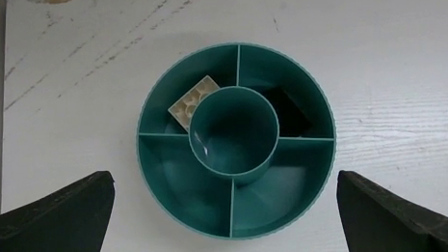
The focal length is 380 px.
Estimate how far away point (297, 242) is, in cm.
35.4
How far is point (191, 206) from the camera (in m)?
0.342
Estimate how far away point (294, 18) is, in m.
0.397
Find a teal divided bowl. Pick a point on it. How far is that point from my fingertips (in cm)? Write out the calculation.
Where the fingertips would meet: pixel (222, 178), depth ≈ 14.9 cm
Teal divided bowl: pixel (237, 178), depth ≈ 26.2 cm
Ahead = object depth − fingertip depth = 26.2 − 14.9 = 11.3 cm
Right of the fingertips ≈ 0.6 cm
Down from the fingertips ≈ 1.2 cm
Distance = √(ahead² + right² + down²) = √(11.3² + 0.6² + 1.2²) = 11.4 cm
